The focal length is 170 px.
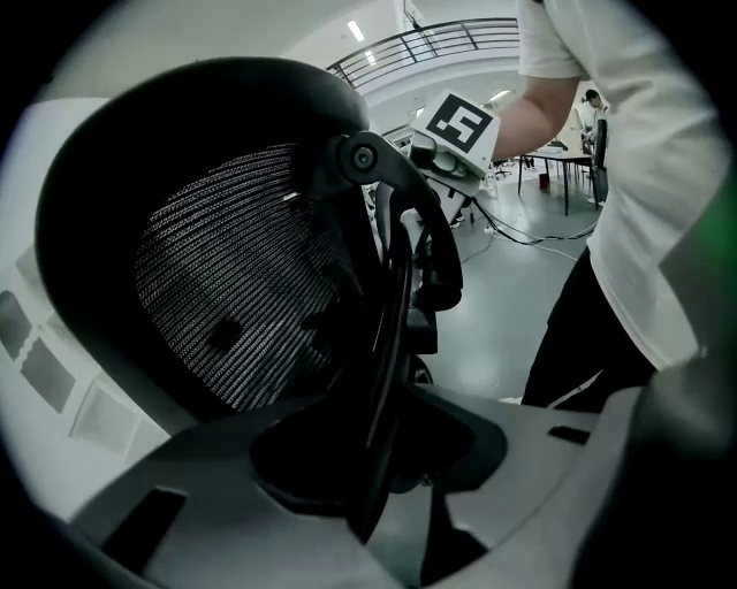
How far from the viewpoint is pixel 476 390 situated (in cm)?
83.4
